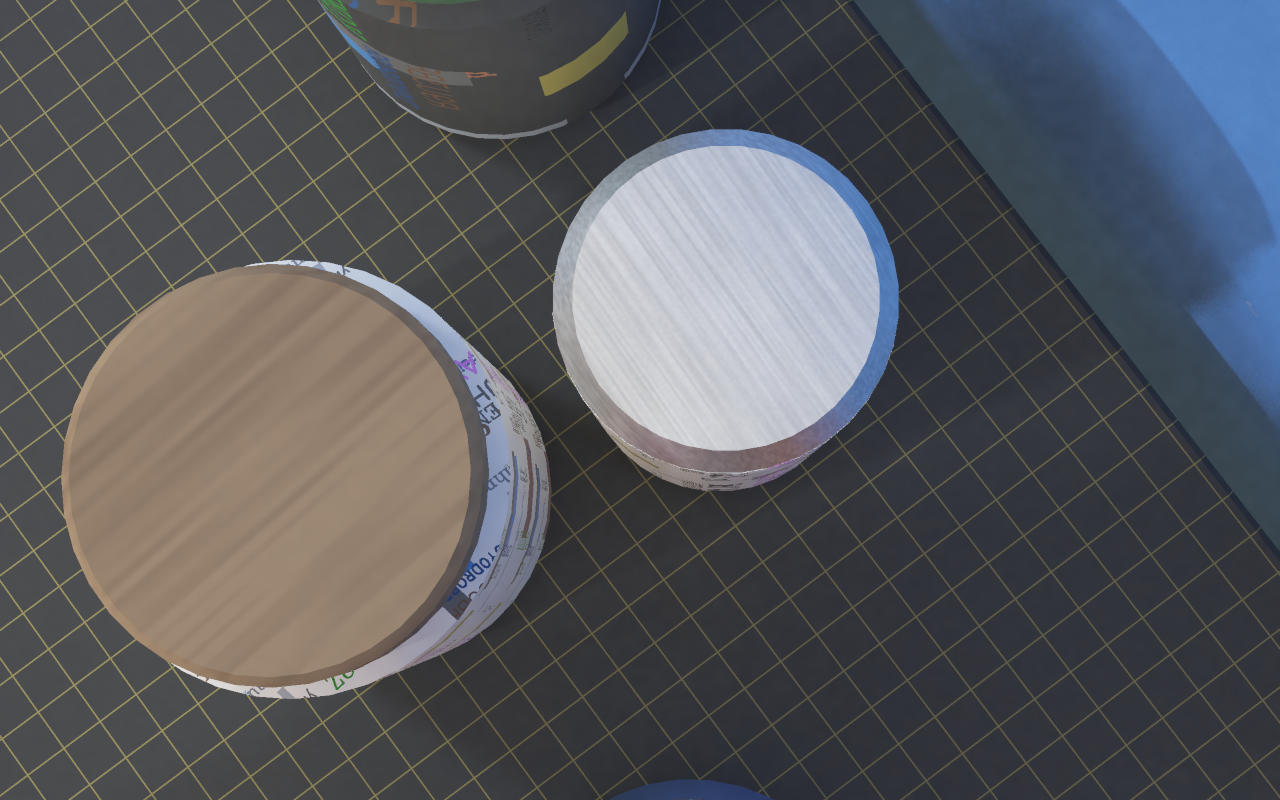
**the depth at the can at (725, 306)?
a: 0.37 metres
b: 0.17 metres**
a

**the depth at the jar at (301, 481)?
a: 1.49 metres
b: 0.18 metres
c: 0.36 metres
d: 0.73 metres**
c

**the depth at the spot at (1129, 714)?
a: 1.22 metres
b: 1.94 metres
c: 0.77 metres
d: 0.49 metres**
d

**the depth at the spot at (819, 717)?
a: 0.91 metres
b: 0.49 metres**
b

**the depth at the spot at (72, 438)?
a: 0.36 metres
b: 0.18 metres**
a

